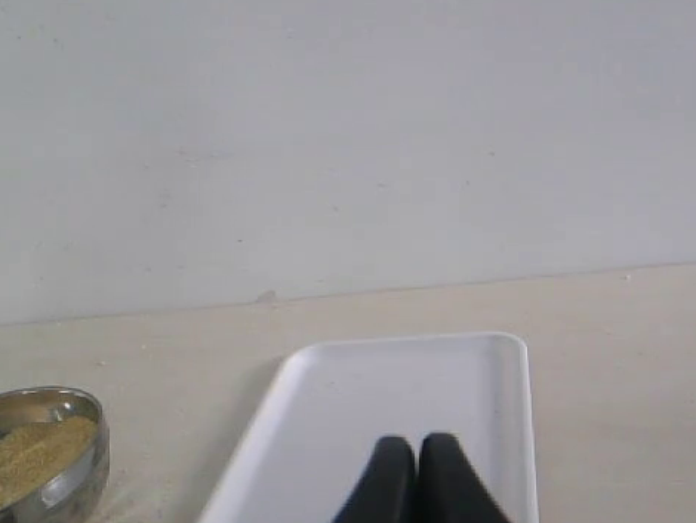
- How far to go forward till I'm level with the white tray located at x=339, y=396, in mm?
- The white tray located at x=339, y=396 is 385mm ahead.
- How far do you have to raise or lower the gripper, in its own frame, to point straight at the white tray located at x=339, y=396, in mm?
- Go 193mm down.
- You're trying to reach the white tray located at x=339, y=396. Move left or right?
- Left, as far as I can tell.
